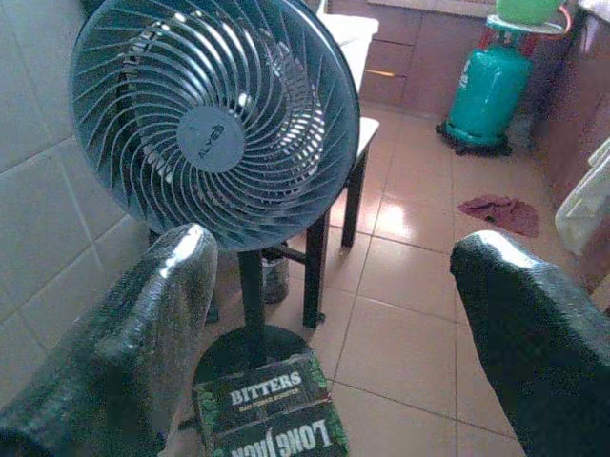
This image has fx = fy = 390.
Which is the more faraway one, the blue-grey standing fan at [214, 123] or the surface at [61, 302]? The surface at [61, 302].
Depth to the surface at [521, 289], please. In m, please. ~0.072 meters.
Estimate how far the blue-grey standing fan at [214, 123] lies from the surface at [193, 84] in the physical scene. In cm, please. ~3.6 centimeters.
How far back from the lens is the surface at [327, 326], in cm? ~92.9 centimeters.
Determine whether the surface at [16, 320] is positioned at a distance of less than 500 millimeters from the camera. No.
